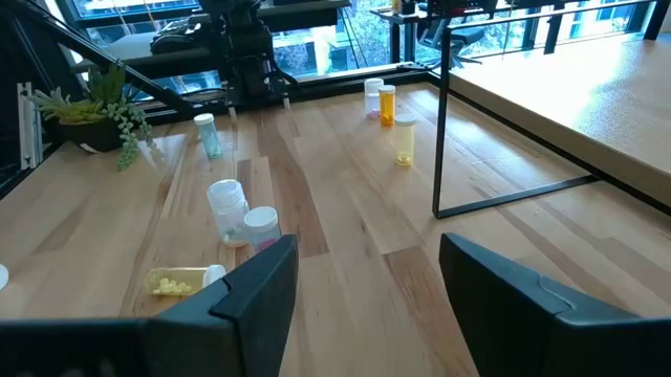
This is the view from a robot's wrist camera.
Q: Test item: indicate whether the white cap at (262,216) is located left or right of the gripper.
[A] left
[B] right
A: [A]
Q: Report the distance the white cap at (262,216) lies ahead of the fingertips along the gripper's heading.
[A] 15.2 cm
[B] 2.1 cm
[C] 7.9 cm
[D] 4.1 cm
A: [A]
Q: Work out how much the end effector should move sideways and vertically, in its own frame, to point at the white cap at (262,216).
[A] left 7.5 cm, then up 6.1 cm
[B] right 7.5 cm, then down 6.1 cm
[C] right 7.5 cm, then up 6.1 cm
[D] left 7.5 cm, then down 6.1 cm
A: [D]
